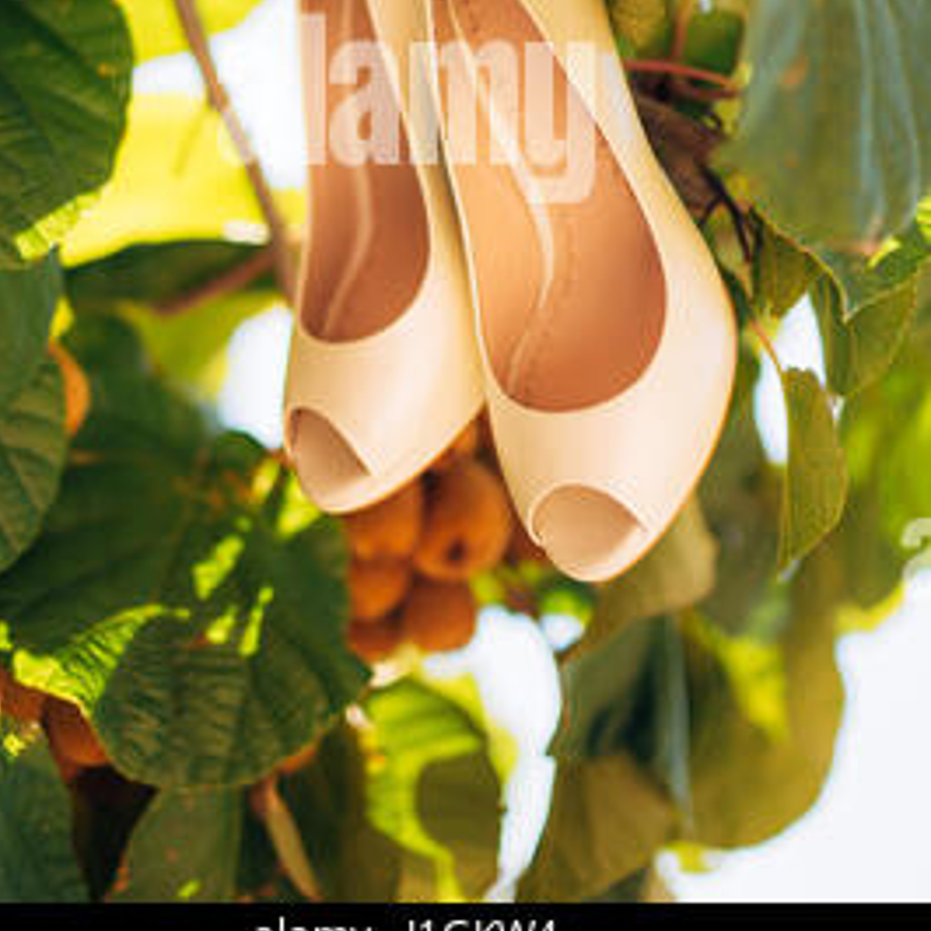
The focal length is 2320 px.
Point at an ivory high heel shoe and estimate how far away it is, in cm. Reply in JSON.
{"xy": [565, 222], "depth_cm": 69.6}
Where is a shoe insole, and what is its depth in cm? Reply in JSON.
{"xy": [533, 215], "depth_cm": 69.8}
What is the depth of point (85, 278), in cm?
91.5
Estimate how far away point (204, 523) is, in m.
0.781
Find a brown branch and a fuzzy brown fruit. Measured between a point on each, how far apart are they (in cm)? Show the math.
Brown branch: pixel (222, 103), depth ≈ 83.4 cm
Fuzzy brown fruit: pixel (463, 523), depth ≈ 82.3 cm
Difference across the image ≈ 17.2 cm
Depth difference = 83.4 - 82.3 = 1.1 cm
Straight-line distance = √(difference across the image² + depth difference²) = √(17.2² + 1.1²) = 17.2 cm
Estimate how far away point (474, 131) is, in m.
0.686
